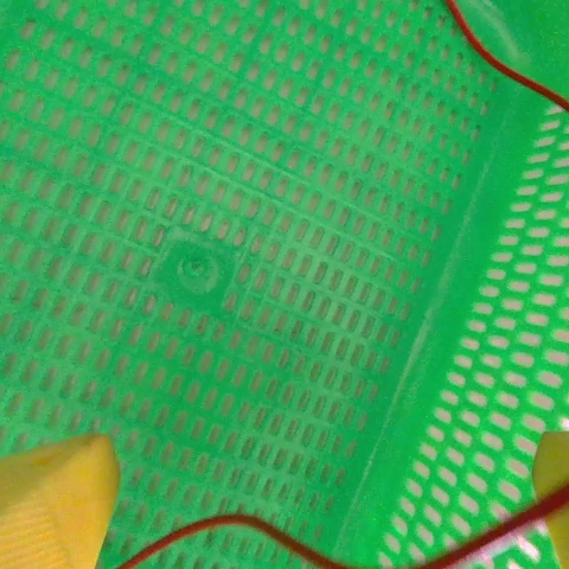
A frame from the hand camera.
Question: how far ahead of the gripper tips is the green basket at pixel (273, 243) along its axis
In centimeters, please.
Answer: 9.4 centimeters

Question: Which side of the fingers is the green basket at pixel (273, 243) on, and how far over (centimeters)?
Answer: left by 1.9 centimeters

